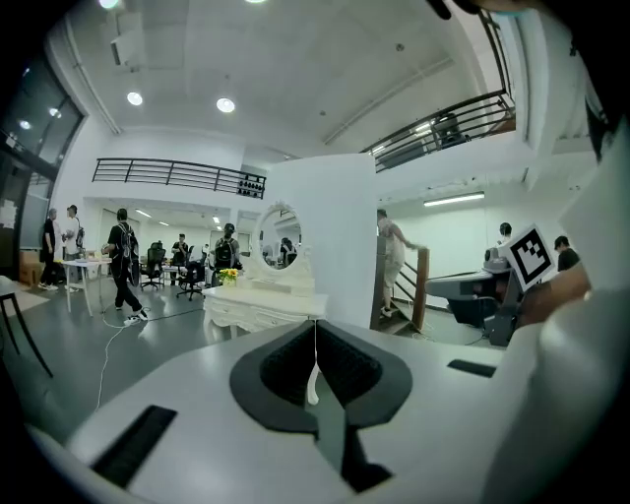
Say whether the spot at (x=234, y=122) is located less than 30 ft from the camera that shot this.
yes
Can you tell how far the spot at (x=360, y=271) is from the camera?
Along the camera's viewing axis, the spot at (x=360, y=271) is 4 ft out.
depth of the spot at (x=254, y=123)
The spot at (x=254, y=123) appears at a camera distance of 12 ft.
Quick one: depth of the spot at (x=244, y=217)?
The z-distance from the camera to the spot at (x=244, y=217) is 15 ft.
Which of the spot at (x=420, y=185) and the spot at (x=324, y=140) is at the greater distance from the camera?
Ranking the spot at (x=420, y=185) and the spot at (x=324, y=140) by depth, the farther comes out as the spot at (x=324, y=140).
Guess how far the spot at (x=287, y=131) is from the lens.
The camera is separated from the spot at (x=287, y=131) by 14 ft.
